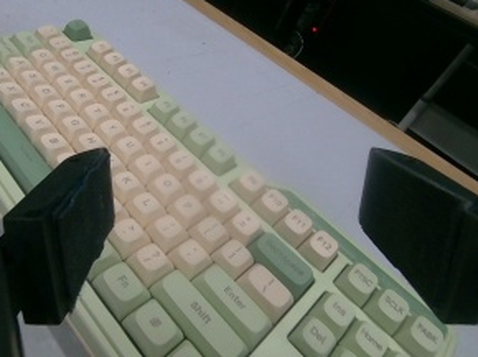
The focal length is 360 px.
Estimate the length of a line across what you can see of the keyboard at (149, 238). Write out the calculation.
Real size ≈ 13.8 cm
Edge pixels: (74, 330), (226, 146)
Size in the image = √((226 - 74)² + (330 - 146)²) = 239 px
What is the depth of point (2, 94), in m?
0.230
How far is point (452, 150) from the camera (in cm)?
148.4
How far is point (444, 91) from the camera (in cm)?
143.4
